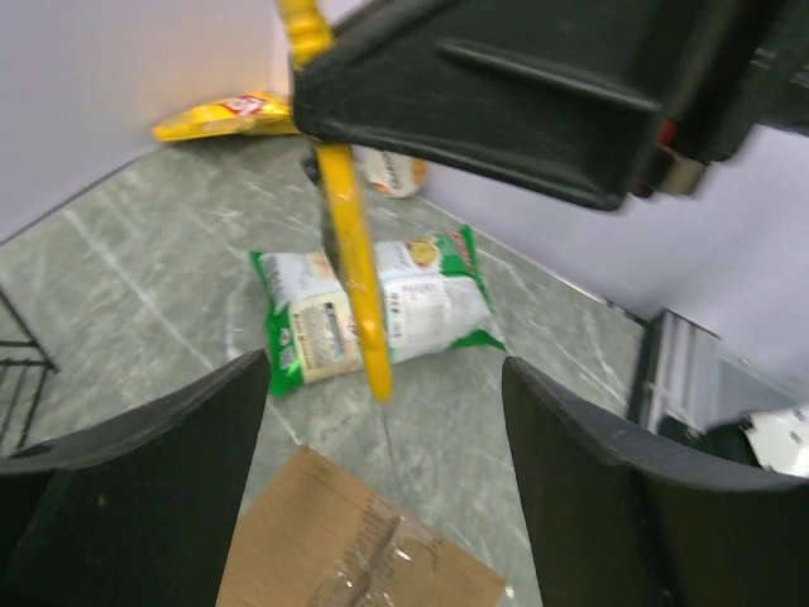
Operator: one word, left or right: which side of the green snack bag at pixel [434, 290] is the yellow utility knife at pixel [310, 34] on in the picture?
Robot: Left
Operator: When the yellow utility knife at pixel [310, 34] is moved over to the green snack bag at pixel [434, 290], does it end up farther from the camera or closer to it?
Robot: Farther
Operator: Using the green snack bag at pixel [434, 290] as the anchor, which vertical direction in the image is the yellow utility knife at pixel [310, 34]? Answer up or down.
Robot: Up
